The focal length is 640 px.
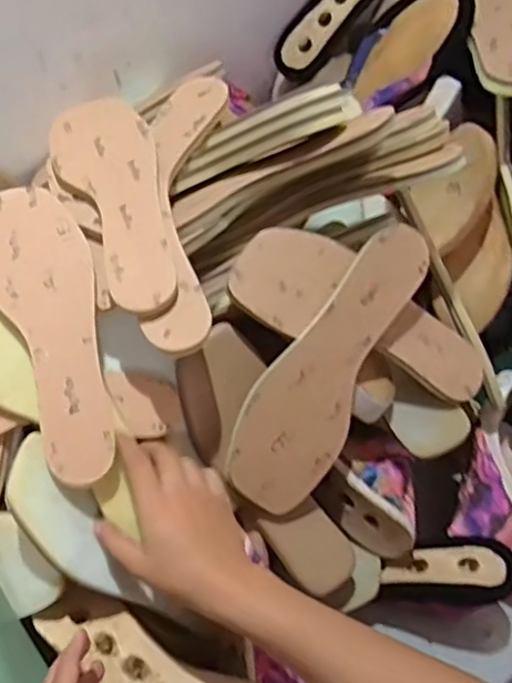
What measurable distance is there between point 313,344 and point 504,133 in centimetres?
37.7

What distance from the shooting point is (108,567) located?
1.487 feet

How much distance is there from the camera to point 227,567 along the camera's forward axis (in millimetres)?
413

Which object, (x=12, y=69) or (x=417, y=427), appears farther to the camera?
(x=12, y=69)

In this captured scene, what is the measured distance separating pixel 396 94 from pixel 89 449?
504 mm

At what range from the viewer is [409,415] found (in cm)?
57.2

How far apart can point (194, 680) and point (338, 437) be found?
0.720 feet

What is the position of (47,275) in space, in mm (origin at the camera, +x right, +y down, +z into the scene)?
(-161, -49, 486)

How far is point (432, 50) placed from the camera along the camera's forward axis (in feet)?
2.354

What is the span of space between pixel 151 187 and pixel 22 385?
7.11 inches

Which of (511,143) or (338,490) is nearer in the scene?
(338,490)

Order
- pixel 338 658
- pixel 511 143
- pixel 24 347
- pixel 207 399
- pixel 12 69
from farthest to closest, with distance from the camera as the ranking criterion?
pixel 511 143 → pixel 12 69 → pixel 207 399 → pixel 24 347 → pixel 338 658

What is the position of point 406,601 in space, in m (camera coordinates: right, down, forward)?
(0.135, 0.237, 0.577)

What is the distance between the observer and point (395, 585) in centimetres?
57.2

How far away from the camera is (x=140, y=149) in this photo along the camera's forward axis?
20.89 inches

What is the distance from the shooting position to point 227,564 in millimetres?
415

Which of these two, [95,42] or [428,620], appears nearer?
[428,620]

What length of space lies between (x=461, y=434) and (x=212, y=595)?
27.0 centimetres

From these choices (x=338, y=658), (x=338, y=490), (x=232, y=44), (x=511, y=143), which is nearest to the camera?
(x=338, y=658)

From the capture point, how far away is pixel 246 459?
0.506m

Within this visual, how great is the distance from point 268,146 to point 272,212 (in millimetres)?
61

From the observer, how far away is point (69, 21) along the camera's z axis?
0.674m

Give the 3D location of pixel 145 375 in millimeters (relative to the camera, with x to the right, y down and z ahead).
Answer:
(-92, 29, 523)
